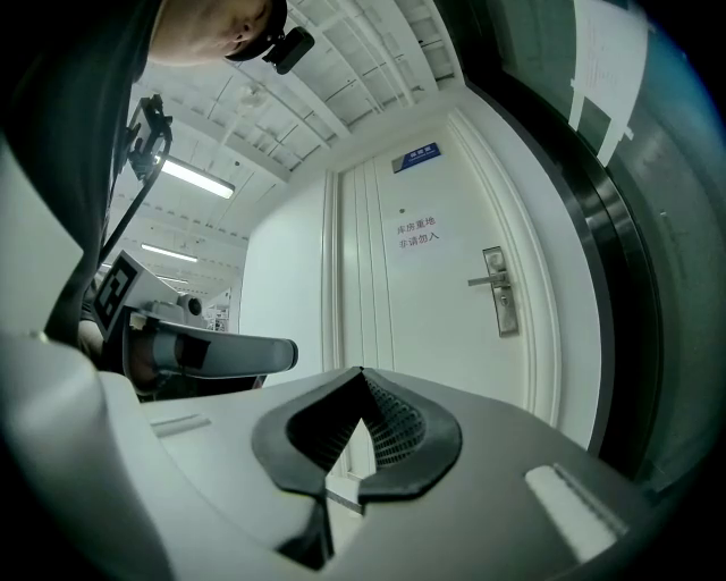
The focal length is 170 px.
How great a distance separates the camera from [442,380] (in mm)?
571

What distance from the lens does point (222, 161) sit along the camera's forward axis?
1337 millimetres

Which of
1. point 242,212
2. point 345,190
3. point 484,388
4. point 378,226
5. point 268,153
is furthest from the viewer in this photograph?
point 242,212

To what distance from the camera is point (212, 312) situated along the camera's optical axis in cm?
372.4

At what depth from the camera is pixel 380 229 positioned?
0.877m

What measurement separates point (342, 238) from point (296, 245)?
42.3cm

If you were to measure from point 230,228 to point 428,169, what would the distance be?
3269mm

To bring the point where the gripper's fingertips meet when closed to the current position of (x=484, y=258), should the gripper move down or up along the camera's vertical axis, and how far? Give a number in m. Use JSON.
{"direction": "up", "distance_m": 0.165}

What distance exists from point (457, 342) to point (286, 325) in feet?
3.366

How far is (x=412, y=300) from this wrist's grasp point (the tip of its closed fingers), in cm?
64.3

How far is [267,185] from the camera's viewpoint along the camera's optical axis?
1.834 m

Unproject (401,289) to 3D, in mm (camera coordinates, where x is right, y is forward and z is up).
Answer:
(171, 750, -12)

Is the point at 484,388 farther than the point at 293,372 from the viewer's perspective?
No

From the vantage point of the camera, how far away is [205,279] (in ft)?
11.286

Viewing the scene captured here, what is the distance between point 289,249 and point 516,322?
142.7 cm

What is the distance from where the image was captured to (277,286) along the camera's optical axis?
126.7 centimetres

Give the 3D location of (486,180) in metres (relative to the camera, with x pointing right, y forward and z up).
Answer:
(0.534, 0.575, 0.460)

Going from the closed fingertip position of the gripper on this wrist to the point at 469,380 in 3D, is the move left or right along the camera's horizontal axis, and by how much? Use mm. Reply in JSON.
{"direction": "right", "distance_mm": 395}

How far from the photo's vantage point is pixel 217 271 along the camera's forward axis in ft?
11.071

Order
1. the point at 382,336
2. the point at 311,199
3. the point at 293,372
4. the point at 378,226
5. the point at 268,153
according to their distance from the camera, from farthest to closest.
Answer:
the point at 268,153 > the point at 311,199 > the point at 293,372 > the point at 378,226 > the point at 382,336

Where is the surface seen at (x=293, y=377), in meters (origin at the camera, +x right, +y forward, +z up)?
(-0.440, 0.972, -0.572)

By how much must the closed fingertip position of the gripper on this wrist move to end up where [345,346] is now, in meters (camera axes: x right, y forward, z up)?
(-0.081, 0.745, -0.253)

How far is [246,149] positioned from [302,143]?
1.939 ft

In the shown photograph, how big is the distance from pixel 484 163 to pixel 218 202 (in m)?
3.055

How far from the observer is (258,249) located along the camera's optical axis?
166.9 centimetres

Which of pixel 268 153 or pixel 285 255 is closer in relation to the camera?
pixel 285 255
